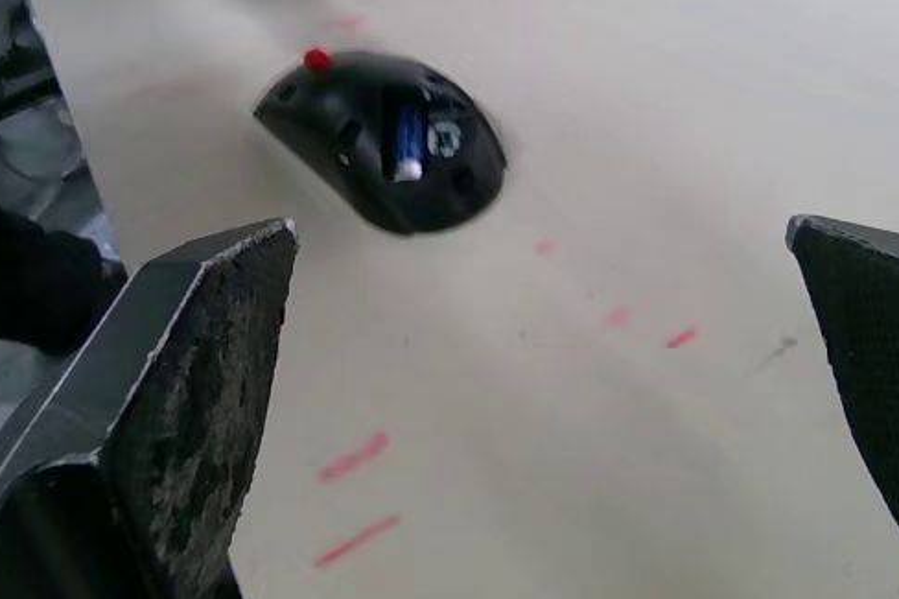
- Check whether the computer mouse measures more than 8 cm from side to side. Yes or no?
- No
- Could you estimate how far the computer mouse is from the camera?
- It's 25.3 cm away.
